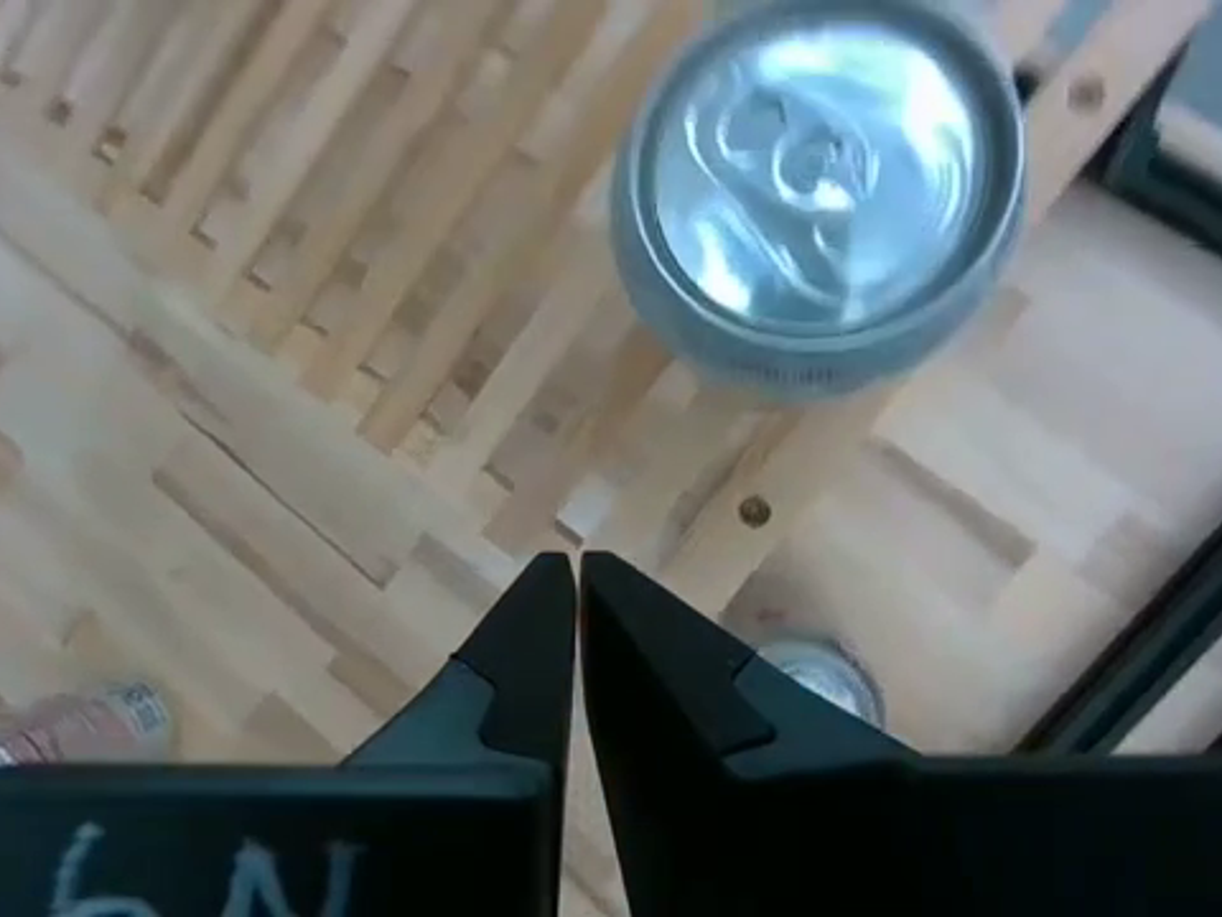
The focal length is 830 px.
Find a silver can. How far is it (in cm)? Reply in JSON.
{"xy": [815, 192], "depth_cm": 12.0}
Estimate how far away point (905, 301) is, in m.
0.121
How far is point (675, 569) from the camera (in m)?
0.246
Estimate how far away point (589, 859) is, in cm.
42.1
